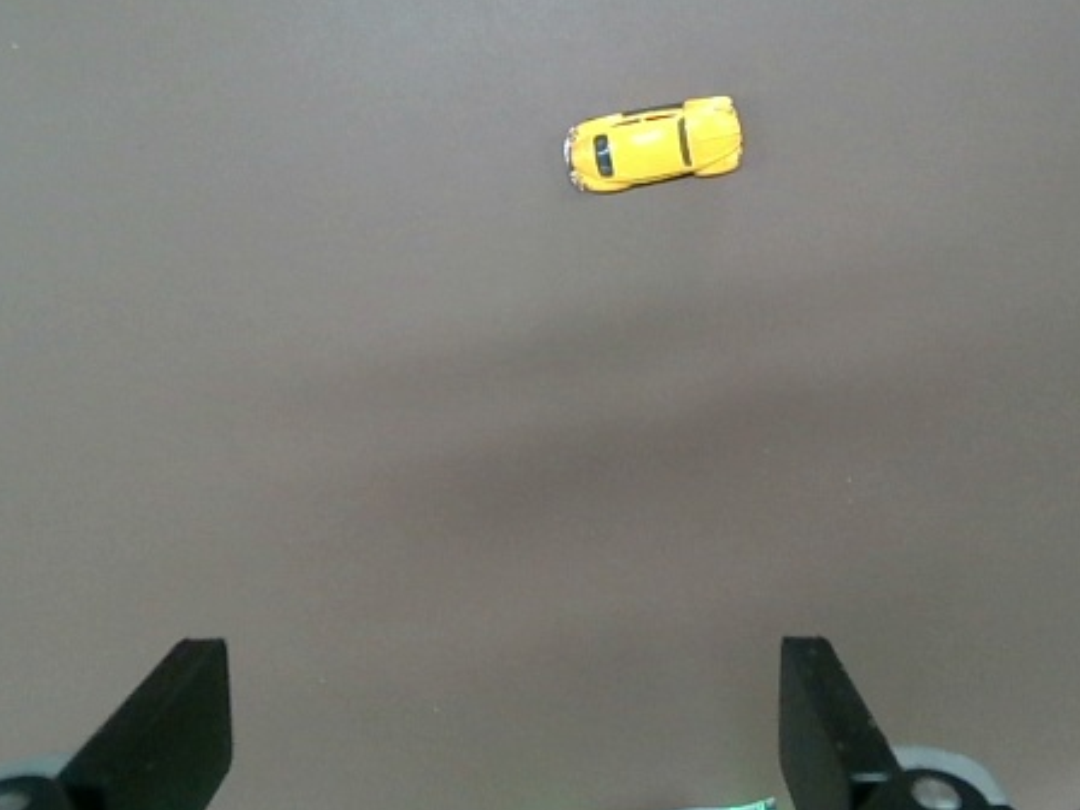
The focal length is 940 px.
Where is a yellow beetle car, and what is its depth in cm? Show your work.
Location: (642, 145)
Edge pixels: (565, 159), (741, 131)
Apparent size = √((741 − 565)² + (159 − 131)²) = 178 px
Real size ≈ 11.1 cm
Distance from the camera = focal length × real size / apparent size = 940 × 11.1 / 178 = 58.6 cm
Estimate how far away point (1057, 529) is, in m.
0.646
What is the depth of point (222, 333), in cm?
62.5
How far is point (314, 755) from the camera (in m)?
0.691
